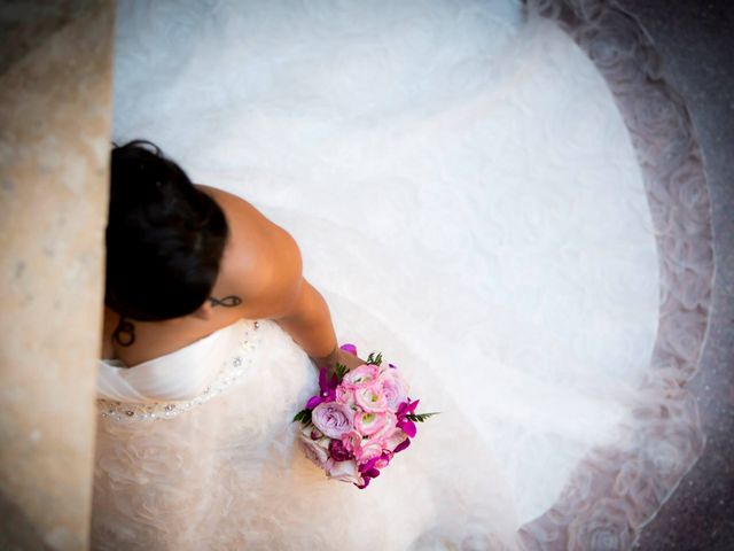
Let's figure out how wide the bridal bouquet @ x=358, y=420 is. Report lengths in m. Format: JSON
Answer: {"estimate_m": 0.21}
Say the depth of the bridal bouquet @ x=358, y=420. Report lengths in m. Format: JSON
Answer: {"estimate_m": 1.52}
